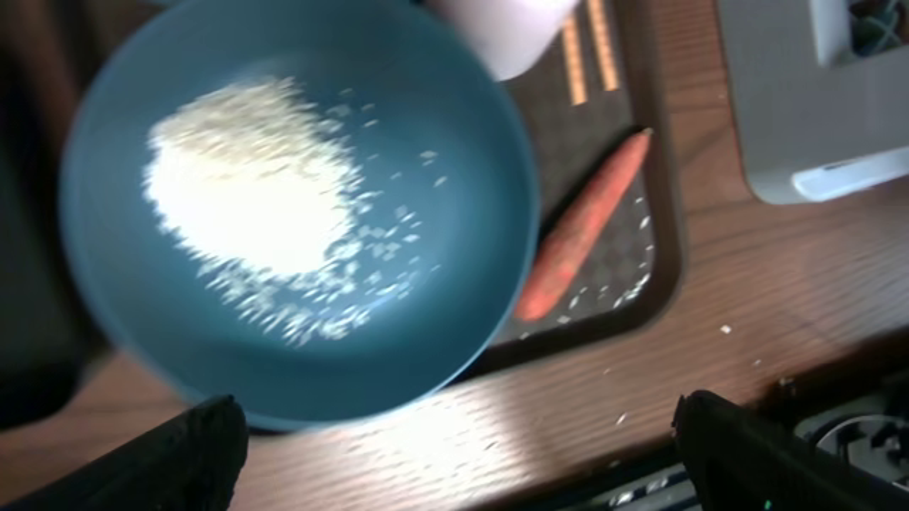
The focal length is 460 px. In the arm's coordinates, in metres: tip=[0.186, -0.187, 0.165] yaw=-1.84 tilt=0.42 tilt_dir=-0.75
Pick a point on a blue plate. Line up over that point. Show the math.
Blue plate: pixel (128, 341)
Going straight down, the gripper lands at: (394, 291)
Gap right in the picture ~ -0.117 m
Gap up in the picture ~ -0.012 m
Picture right, in the arm's axes = (cos(yaw), sin(yaw)) = (cos(-1.84), sin(-1.84)) = (-0.266, -0.964)
Picture up, in the arm's axes = (-sin(yaw), cos(yaw)) = (0.964, -0.266)
Move = gap right * picture right + gap up * picture up = -0.117 * (-0.266, -0.964) + (-0.012) * (0.964, -0.266) = (0.020, 0.116) m
Goal = tip + move = (0.186, -0.187) + (0.020, 0.116) = (0.206, -0.071) m
Length of the move = sqrt(0.020**2 + 0.116**2) = 0.118 m
Lined up before the move (within 0.02 m)? 0.118 >= 0.02, so no
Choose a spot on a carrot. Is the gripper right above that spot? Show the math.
Carrot: pixel (583, 220)
Going straight down, the gripper lands at: (394, 291)
Gap right in the picture ~ 0.102 m
Gap up in the picture ~ 0.041 m
Picture right, in the arm's axes = (cos(yaw), sin(yaw)) = (cos(-1.84), sin(-1.84)) = (-0.266, -0.964)
Picture up, in the arm's axes = (-sin(yaw), cos(yaw)) = (0.964, -0.266)
Move = gap right * picture right + gap up * picture up = 0.102 * (-0.266, -0.964) + 0.041 * (0.964, -0.266) = (0.012, -0.109) m
Goal = tip + move = (0.186, -0.187) + (0.012, -0.109) = (0.198, -0.296) m
Length of the move = sqrt(0.012**2 + (-0.109)**2) = 0.110 m
Lined up (within 0.02 m)? 0.110 >= 0.02, so no
